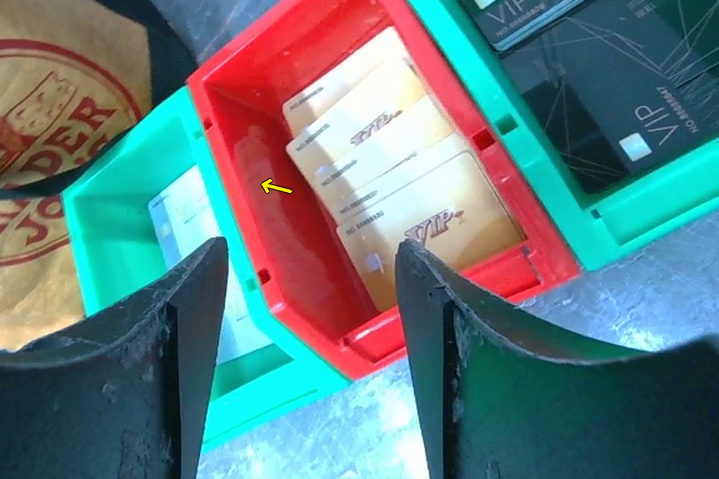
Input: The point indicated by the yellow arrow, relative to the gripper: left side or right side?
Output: Left, I think.
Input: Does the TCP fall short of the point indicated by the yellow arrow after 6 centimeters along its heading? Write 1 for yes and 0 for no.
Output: 1
